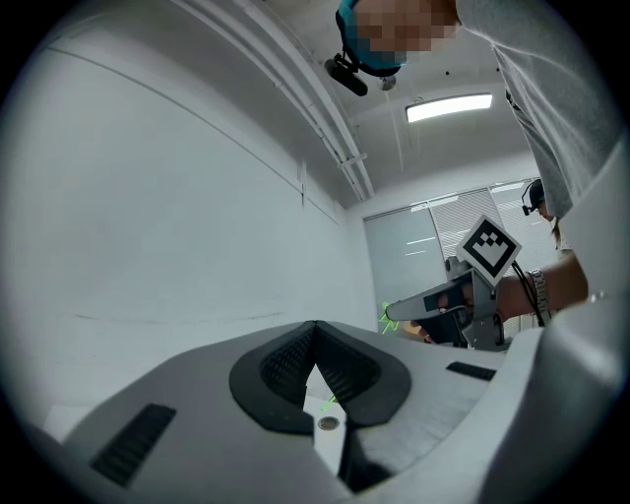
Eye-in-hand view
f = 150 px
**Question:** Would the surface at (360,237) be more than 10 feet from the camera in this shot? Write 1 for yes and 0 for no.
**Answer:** 0

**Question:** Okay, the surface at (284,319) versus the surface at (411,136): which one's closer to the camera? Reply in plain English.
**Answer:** The surface at (284,319), by the look of it.

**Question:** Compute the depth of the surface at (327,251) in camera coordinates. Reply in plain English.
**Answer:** The camera is 6 feet from the surface at (327,251).

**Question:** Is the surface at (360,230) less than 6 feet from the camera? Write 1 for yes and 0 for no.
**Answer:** 0

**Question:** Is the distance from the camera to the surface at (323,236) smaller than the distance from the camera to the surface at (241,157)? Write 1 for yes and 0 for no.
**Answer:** 0

